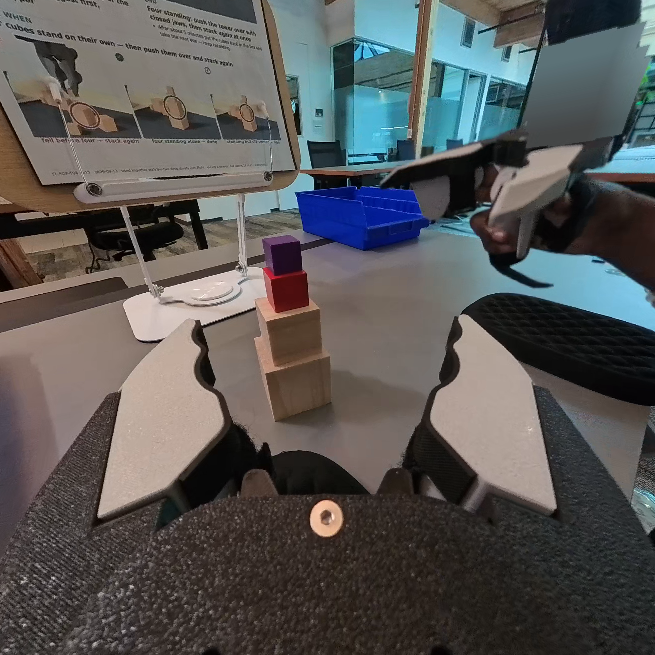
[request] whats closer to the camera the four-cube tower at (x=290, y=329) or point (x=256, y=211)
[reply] four-cube tower at (x=290, y=329)
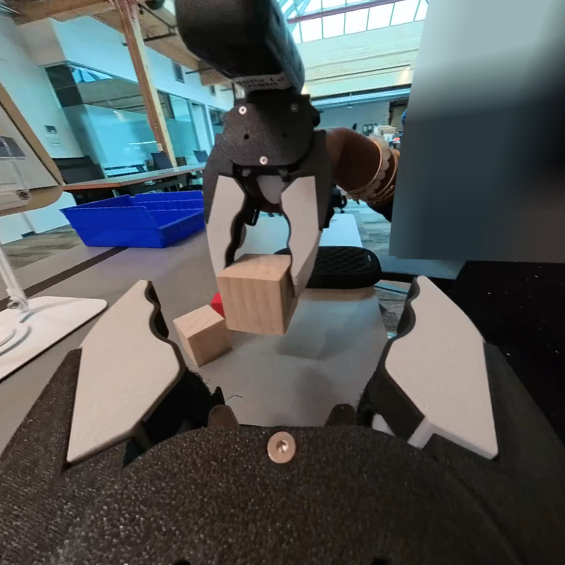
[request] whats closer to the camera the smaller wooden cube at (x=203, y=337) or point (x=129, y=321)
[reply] point (x=129, y=321)
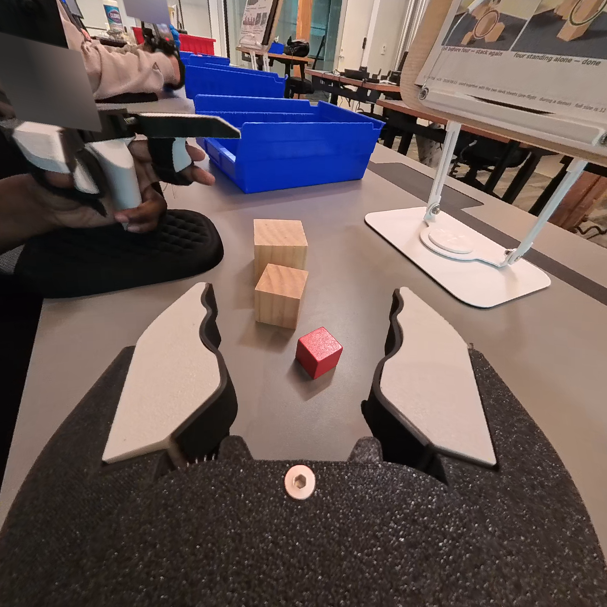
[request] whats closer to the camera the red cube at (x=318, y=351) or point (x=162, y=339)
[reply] point (x=162, y=339)
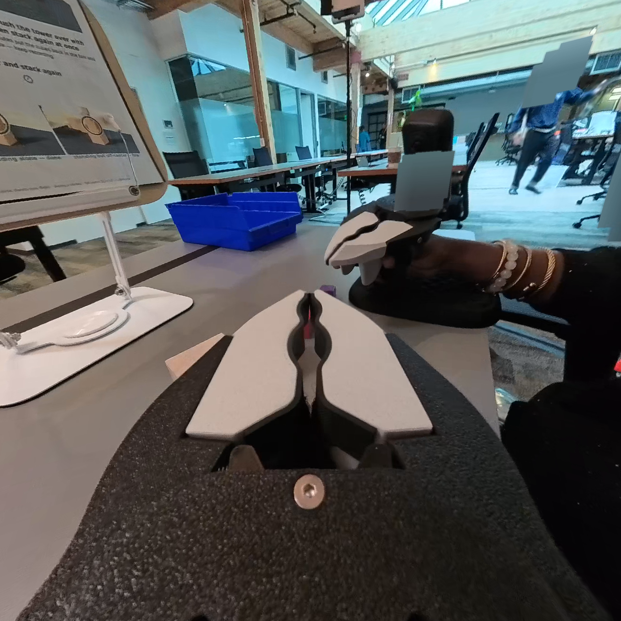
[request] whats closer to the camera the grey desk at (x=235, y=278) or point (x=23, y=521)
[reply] point (x=23, y=521)
